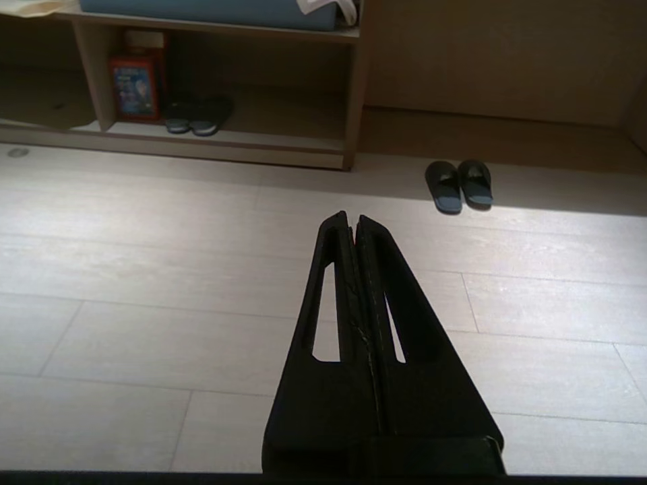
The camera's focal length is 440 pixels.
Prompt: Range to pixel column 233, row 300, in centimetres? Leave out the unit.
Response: 100.6

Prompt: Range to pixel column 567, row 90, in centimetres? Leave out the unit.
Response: 176.0

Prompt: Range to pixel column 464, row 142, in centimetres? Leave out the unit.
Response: 166.9

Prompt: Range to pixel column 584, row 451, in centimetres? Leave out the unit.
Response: 79.7

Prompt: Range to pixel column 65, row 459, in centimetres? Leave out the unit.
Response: 71.8

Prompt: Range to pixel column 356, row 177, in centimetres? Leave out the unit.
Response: 144.3

